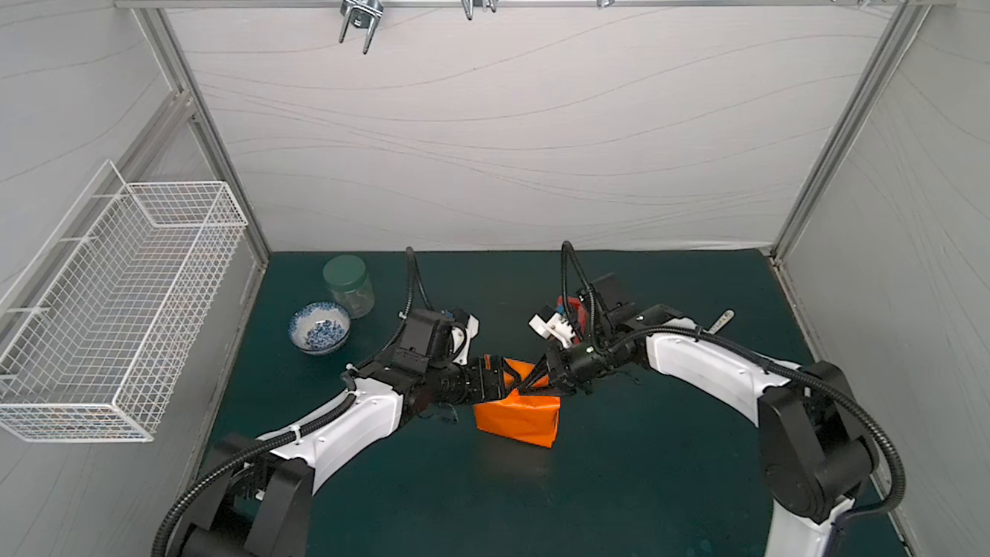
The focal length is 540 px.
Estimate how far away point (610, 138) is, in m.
1.063
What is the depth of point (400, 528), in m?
0.875
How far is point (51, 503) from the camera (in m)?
0.670
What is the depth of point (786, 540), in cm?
59.3
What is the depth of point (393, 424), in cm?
63.1
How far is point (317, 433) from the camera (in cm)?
52.2
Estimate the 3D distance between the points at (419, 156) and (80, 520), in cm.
79.1
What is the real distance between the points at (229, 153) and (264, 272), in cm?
27.4
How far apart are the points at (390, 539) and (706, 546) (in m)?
0.490
